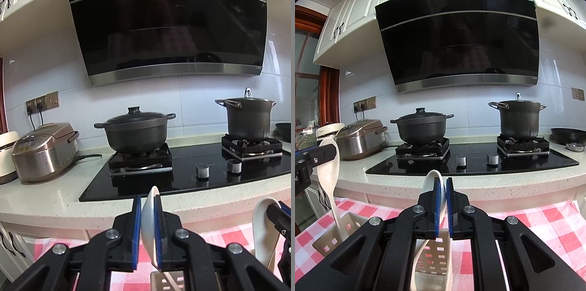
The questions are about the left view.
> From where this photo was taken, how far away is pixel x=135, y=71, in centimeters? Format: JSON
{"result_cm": 75.7}
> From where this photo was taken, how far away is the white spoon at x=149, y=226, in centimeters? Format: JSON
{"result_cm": 11.4}
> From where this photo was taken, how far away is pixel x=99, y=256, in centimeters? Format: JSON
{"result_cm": 5.8}
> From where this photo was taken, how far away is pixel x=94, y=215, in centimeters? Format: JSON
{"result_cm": 36.1}
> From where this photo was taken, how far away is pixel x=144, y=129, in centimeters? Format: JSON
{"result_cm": 54.7}
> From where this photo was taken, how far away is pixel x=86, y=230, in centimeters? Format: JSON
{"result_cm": 39.6}
